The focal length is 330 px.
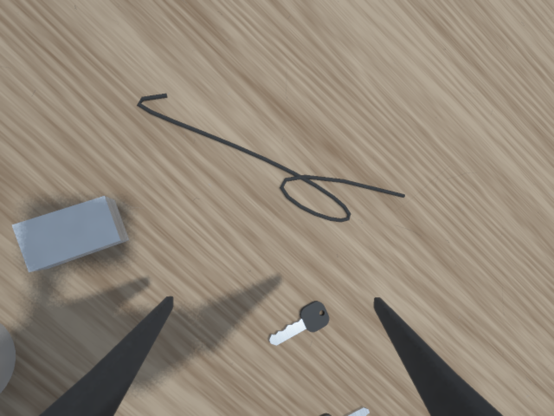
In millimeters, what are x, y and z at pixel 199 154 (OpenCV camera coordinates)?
(-55, -38, 231)

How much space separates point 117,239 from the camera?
0.633ft

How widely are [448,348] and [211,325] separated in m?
0.187

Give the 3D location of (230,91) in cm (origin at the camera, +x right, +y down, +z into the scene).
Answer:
(-3.4, -8.5, 23.9)

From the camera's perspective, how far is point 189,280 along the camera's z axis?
8.72 inches

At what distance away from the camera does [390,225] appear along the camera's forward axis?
0.258m

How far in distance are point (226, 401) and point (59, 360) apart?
108mm

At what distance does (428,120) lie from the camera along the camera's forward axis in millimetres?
274

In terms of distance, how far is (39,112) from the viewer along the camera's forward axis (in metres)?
0.211

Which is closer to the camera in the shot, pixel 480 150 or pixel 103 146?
pixel 103 146

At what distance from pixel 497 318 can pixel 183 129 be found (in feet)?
0.955

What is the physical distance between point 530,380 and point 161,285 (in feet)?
1.008

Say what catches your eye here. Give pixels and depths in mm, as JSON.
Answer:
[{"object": "key", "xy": [304, 322], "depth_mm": 232}, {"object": "block", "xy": [70, 233], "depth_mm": 188}]

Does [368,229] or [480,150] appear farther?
[480,150]

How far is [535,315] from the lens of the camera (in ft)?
0.916

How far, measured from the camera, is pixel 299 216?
0.242 metres

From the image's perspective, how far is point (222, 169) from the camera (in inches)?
9.17

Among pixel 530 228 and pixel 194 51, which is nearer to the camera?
pixel 194 51
